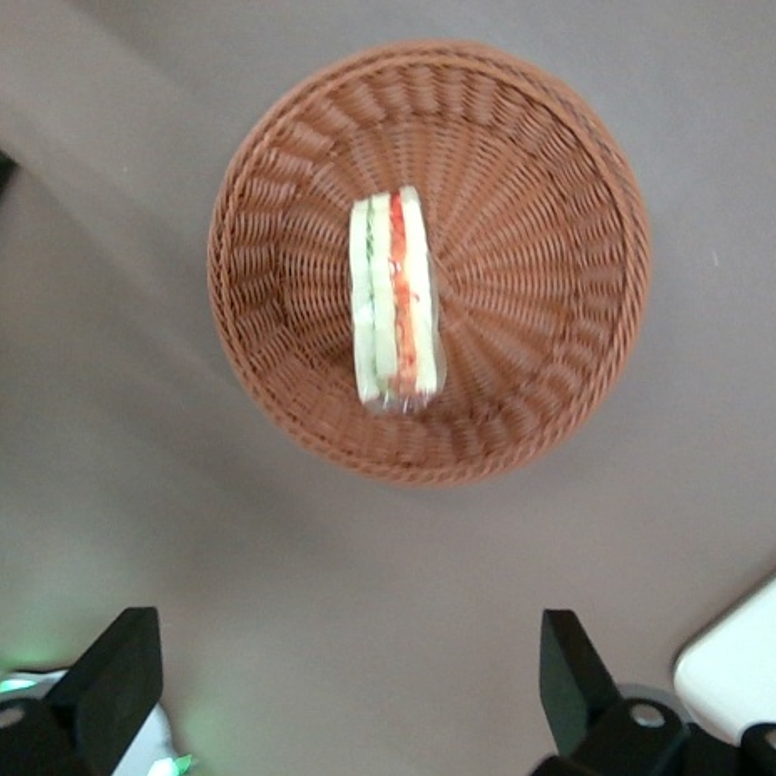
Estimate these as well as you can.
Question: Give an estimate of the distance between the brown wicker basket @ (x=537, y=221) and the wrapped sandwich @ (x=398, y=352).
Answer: 6.0 inches.

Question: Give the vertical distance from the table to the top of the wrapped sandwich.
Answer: 5.0 inches.

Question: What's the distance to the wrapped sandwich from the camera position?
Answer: 15.3 inches.

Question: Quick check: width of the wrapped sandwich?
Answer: 2.1 inches.

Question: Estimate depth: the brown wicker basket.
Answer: 17.9 inches.

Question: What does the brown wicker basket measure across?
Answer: 11.4 inches.

